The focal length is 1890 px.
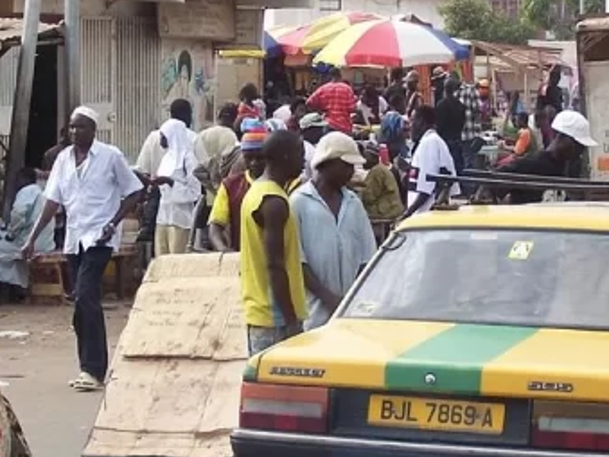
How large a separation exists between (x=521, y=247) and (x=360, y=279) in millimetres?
710

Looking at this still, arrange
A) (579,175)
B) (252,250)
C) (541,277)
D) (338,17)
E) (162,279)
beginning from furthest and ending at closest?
(338,17) → (579,175) → (162,279) → (252,250) → (541,277)

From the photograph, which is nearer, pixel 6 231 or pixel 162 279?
pixel 162 279

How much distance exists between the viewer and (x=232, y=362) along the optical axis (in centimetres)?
1050

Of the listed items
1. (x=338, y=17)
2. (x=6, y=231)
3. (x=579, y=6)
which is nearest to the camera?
(x=6, y=231)

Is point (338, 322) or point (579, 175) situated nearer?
point (338, 322)

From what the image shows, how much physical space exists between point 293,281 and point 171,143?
7318mm

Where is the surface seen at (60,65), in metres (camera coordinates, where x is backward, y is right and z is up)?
(-19.71, -2.56, 1.70)

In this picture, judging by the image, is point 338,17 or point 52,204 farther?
point 338,17

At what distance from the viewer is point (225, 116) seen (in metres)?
18.2

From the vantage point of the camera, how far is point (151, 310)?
35.9 feet

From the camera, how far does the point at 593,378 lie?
674 centimetres

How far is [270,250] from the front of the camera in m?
8.94

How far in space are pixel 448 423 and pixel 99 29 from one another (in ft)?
54.4

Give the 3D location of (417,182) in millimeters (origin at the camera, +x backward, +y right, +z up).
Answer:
(-15463, 924, 375)

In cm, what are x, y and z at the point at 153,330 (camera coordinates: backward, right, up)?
(-1082, -86, -58)

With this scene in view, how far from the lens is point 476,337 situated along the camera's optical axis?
7.31 m

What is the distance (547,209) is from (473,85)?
28.1 m

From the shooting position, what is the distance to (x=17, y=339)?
1577cm

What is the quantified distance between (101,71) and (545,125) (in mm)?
5707

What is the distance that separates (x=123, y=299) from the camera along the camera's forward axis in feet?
60.4

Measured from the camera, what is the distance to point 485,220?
7.98 metres

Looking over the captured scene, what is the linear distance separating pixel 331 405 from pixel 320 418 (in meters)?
0.06
